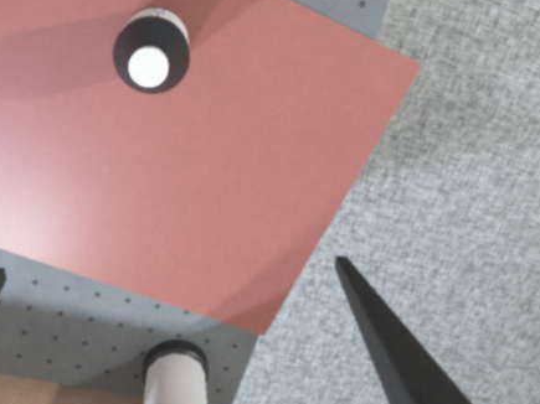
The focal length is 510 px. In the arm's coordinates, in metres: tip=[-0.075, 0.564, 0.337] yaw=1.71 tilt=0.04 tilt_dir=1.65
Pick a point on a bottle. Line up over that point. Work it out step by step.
Bottle: at (150, 55)
Going straight down, the gripper lands at: (175, 59)
Error right in the picture ≈ -0.019 m
Error up in the picture ≈ 0.009 m
Picture right, in the arm's axes = (cos(yaw), sin(yaw)) = (cos(1.71), sin(1.71)) = (-0.139, 0.990)
Picture up, in the arm's axes = (-sin(yaw), cos(yaw)) = (-0.990, -0.139)
Move = error right × picture right + error up × picture up = -0.019 × (-0.139, 0.990) + 0.009 × (-0.990, -0.139) = (-0.006, -0.020) m
New position = tip + move = (-0.075, 0.564) + (-0.006, -0.020) = (-0.081, 0.544) m
Length of the move = √((-0.006)² + (-0.020)²) = 0.021 m
Lined up to begin with (within 0.02 m)? 0.021 ≥ 0.02, so no
